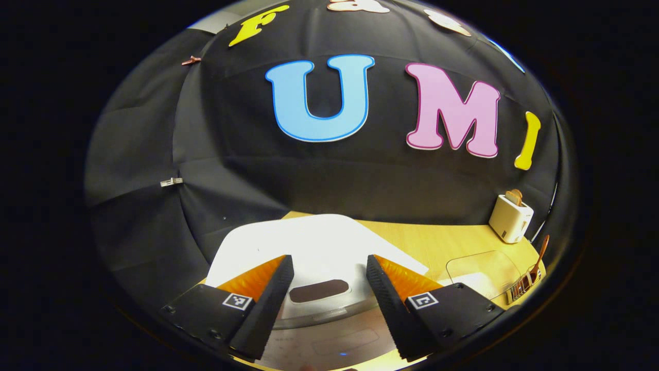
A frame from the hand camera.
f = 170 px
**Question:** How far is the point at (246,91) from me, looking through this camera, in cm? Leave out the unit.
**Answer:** 40.3

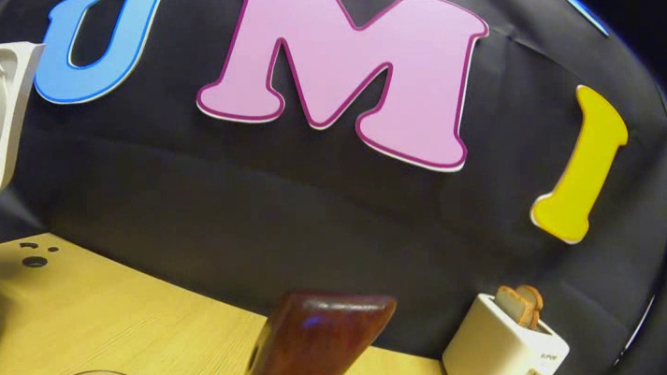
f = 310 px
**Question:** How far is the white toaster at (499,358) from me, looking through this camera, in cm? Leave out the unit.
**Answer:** 30.9

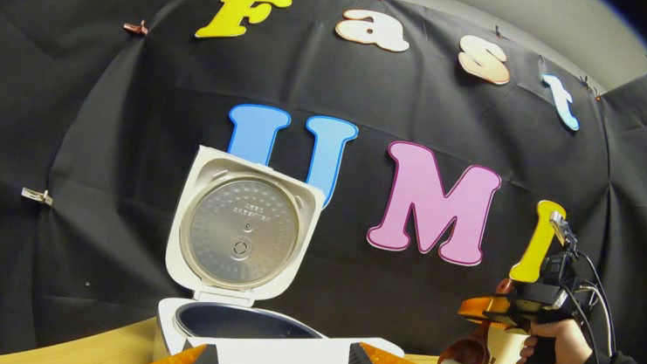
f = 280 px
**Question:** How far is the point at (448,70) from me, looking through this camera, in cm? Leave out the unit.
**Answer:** 77.3

